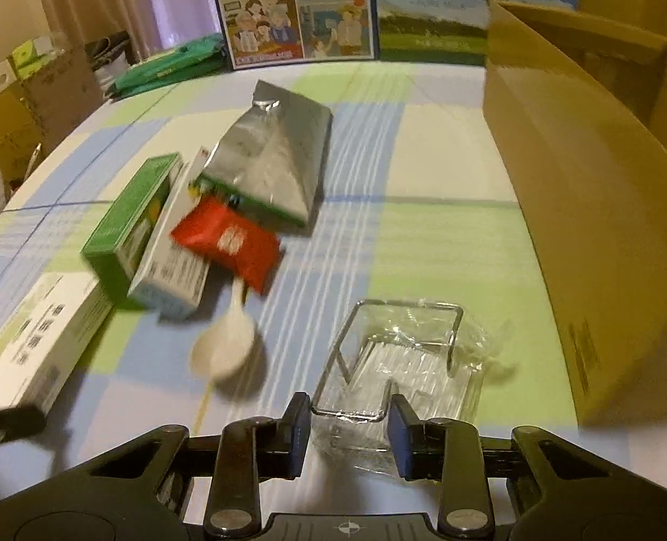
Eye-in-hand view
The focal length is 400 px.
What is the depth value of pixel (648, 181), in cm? about 10.5 centimeters
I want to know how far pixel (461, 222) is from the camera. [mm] about 275 millimeters
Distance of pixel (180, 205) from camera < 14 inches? yes
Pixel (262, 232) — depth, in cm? about 25.6 centimeters
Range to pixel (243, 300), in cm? about 24.6 centimeters
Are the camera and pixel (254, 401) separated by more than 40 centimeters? no
